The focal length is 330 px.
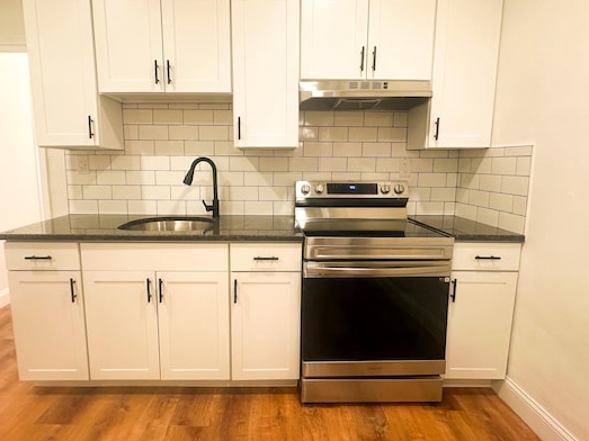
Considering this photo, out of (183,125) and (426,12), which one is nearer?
(426,12)

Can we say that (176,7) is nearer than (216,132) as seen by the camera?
Yes

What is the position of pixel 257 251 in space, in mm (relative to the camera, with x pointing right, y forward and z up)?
(-204, 1760, -164)

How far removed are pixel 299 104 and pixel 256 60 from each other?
0.34 meters

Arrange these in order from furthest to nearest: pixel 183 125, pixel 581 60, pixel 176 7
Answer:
pixel 183 125
pixel 176 7
pixel 581 60

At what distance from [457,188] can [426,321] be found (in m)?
1.05

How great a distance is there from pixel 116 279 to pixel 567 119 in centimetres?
232

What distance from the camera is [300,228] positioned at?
1.92m

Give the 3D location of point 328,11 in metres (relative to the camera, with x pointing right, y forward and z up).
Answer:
(0.18, 1.82, 1.16)

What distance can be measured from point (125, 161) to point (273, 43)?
126 cm

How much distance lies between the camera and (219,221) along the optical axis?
2.14 meters

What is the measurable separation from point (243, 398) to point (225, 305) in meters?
0.56

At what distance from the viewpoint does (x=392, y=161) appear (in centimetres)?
233

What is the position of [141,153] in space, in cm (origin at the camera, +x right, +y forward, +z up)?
(-106, 221, 46)

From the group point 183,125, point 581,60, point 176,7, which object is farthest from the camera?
point 183,125

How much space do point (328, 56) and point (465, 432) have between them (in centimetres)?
209

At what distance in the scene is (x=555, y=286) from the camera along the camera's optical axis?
1.64 meters

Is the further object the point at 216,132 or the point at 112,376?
the point at 216,132

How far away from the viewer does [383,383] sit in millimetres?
1855

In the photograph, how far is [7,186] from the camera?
2.91 m

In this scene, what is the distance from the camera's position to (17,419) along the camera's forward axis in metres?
1.65

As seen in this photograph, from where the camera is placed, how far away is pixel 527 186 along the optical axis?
5.80 feet

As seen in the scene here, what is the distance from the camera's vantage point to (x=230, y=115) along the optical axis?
7.27ft
